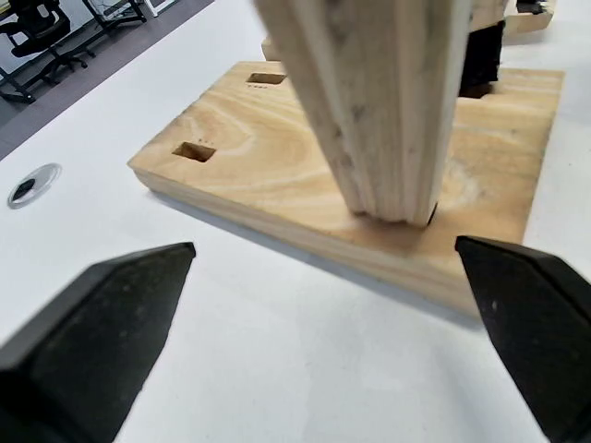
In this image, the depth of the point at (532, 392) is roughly 6 centimetres.
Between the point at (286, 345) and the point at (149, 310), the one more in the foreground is the point at (149, 310).
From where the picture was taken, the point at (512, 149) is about 14 centimetres away.
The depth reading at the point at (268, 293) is 16 centimetres.
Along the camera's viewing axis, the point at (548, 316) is 6 centimetres out.
